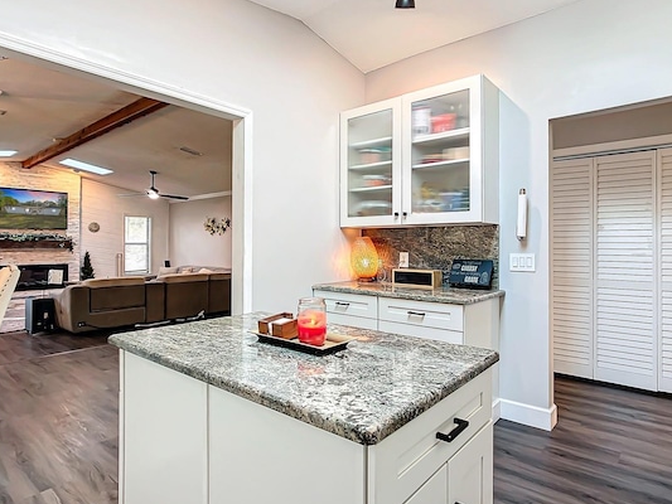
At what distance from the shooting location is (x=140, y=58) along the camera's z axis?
7.26ft

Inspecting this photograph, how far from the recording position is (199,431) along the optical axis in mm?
1200

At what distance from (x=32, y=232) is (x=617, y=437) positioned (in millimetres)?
10091

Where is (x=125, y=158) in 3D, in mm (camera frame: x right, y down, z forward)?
(-3589, -1612, 7251)

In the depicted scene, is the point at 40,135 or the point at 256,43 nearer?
the point at 256,43

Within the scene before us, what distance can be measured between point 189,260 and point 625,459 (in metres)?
9.62

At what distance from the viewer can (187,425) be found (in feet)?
4.08

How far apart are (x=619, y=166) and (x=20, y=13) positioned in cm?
402

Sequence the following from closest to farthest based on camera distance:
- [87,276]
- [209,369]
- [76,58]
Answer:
[209,369] < [76,58] < [87,276]

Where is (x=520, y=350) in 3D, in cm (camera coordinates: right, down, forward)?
(126, 67, 283)

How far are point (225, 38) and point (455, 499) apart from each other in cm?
267

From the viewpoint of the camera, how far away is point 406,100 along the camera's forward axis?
2987mm

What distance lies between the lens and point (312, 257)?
3209mm

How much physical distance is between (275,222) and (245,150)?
522mm

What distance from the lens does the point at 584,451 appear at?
2443 mm

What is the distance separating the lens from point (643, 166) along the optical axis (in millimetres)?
3245

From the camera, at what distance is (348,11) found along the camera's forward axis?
287 cm

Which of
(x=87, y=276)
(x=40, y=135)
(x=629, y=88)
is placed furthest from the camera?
(x=87, y=276)

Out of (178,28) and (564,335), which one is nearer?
(178,28)

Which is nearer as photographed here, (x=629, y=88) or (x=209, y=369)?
(x=209, y=369)

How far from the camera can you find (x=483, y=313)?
8.85ft

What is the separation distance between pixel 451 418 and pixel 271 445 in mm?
452

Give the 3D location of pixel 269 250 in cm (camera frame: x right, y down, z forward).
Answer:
(-45, -2, 289)
